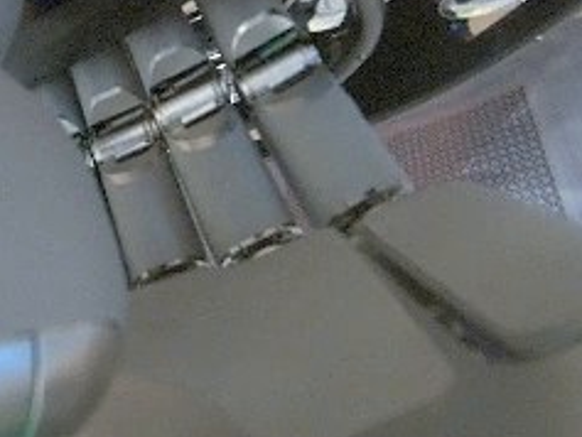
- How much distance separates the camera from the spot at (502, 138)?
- Approximately 19.0 inches.
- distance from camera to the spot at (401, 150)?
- 20.5 inches or so.
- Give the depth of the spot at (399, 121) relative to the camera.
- About 20.8 inches.
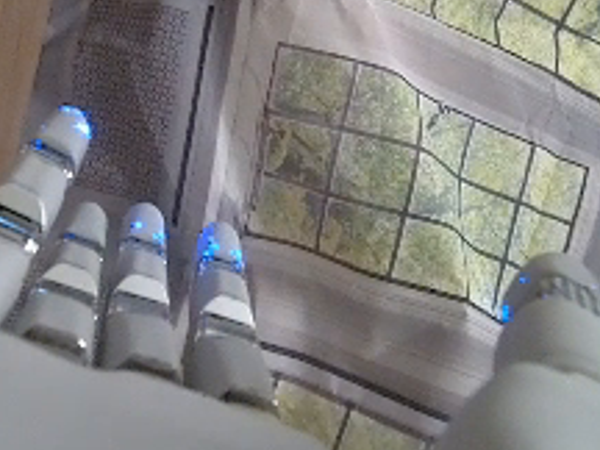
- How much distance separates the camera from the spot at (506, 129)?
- Approximately 24.6 inches.
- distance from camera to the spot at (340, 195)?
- 22.0 inches or so.
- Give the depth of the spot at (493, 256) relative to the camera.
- About 24.6 inches.
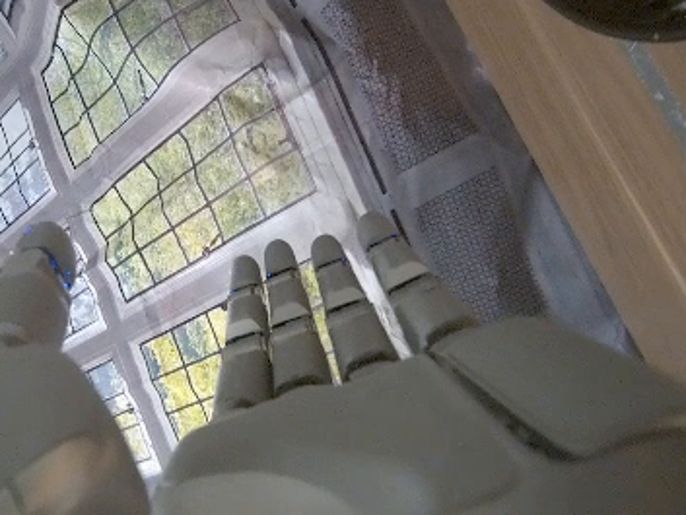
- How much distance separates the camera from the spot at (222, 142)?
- Approximately 21.6 inches.
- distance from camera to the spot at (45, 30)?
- 23.2 inches or so.
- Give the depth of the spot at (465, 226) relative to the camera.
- About 21.6 inches.
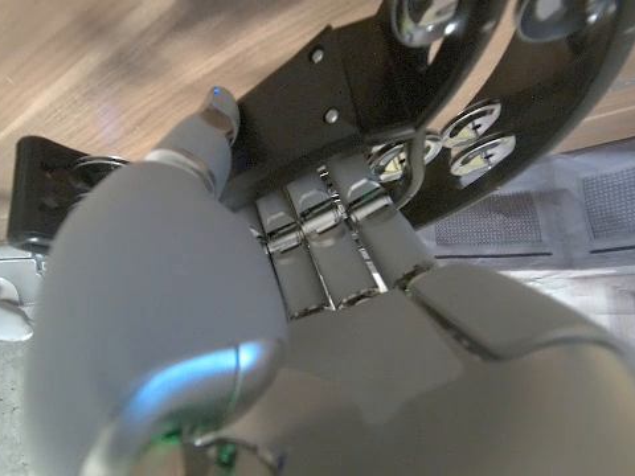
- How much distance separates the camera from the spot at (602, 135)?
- Approximately 21.5 inches.
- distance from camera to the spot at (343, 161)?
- 4.3 inches or so.
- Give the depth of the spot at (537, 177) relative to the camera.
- About 25.0 inches.
